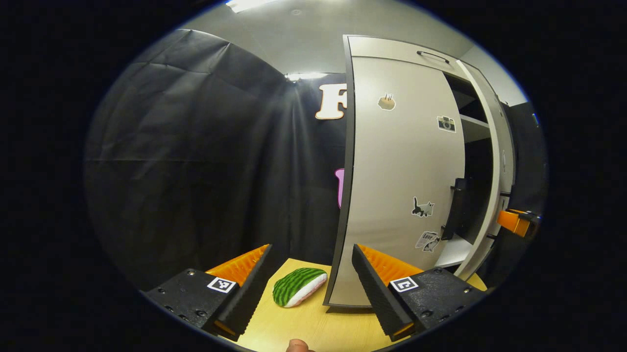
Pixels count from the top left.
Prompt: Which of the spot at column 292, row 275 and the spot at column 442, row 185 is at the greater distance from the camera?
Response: the spot at column 292, row 275

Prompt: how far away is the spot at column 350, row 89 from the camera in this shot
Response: about 27.7 centimeters

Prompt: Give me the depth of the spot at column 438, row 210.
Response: about 24.3 centimeters

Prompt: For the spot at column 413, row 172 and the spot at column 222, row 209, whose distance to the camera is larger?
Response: the spot at column 222, row 209

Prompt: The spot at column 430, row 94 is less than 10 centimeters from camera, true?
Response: nope

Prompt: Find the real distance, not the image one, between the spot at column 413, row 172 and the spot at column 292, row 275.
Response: about 62.4 centimeters

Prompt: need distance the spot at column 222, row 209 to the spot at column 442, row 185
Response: about 77.4 centimeters

